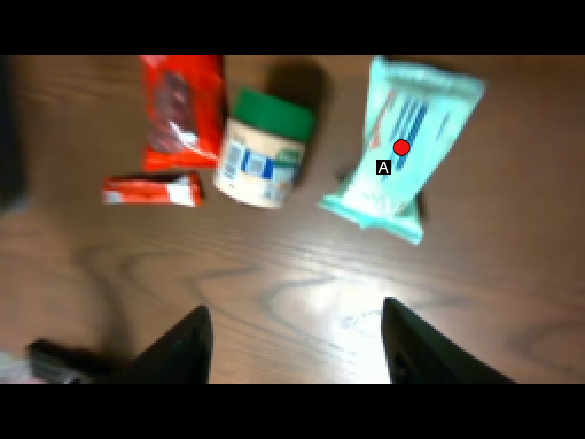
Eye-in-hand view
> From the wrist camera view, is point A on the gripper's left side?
No
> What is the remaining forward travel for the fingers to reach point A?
15.5 centimeters
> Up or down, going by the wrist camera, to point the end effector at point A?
Up
